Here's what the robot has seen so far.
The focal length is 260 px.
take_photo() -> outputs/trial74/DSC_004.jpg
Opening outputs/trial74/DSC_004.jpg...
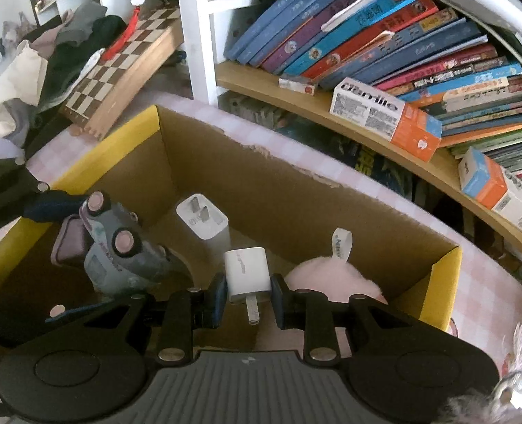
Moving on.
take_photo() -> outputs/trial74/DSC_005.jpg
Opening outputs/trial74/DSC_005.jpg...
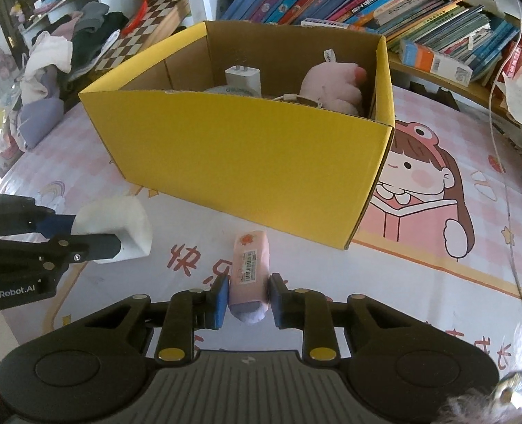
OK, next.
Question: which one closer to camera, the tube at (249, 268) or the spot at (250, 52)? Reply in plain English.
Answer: Pretty sure it's the tube at (249, 268).

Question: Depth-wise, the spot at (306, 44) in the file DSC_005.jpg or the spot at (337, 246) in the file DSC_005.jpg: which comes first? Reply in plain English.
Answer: The spot at (337, 246) in the file DSC_005.jpg is in front.

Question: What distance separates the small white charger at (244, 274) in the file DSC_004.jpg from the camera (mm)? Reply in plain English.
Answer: It's 134 mm away.

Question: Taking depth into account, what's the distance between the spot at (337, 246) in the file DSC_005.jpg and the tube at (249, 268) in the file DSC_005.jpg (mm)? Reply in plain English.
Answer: It comes to 88 mm.

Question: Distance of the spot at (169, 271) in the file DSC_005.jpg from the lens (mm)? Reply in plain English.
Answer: The spot at (169, 271) in the file DSC_005.jpg sits about 195 mm away.

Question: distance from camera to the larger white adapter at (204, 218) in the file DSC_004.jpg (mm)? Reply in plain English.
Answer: The camera is 197 mm from the larger white adapter at (204, 218) in the file DSC_004.jpg.

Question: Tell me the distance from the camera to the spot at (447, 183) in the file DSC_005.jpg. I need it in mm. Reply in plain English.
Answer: 238 mm or so.

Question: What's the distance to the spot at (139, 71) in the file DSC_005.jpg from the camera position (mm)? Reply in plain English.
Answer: I'd say 216 mm.

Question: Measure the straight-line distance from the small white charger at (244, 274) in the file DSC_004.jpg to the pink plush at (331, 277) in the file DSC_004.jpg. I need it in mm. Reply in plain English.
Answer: Around 53 mm.

